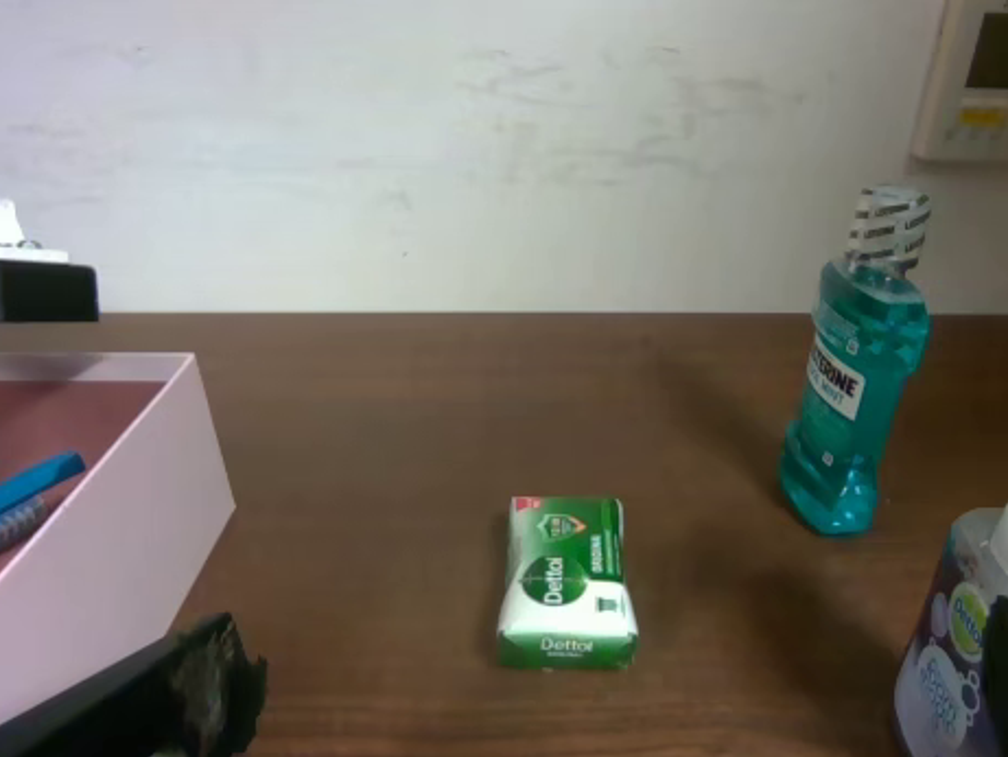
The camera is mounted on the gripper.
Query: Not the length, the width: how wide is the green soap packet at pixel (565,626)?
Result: 2.0 inches
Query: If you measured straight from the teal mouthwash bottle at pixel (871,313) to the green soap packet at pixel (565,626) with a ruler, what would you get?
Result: 7.7 inches
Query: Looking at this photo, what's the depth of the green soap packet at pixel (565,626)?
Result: 11.2 inches
